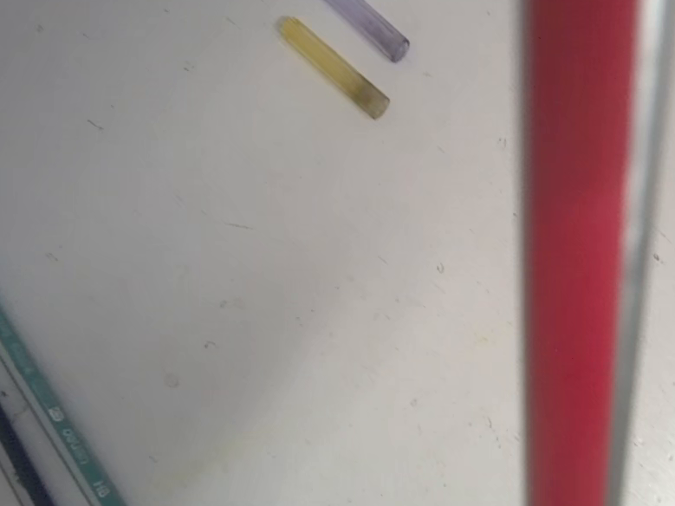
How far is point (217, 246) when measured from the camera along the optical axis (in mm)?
240

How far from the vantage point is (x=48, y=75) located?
25.9 cm

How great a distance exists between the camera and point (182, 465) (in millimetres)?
229

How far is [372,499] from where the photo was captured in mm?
217

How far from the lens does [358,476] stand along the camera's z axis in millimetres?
219

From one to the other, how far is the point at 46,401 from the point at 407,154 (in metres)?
0.147

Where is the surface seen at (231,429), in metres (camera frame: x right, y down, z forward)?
(-0.033, 0.059, 0.228)

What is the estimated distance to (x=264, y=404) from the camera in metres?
0.228

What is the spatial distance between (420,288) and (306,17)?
0.113 metres

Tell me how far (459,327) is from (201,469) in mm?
101

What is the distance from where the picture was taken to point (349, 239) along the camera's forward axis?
0.234 meters

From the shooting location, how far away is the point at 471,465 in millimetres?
214

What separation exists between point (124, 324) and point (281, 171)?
74 millimetres

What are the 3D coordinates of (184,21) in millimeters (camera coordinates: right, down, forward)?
(-53, -84, 257)

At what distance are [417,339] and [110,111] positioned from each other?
138mm

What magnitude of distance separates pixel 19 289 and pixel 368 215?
4.70 inches

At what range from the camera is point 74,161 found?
9.91 inches

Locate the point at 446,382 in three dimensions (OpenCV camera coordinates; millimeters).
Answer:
(43, 47, 220)
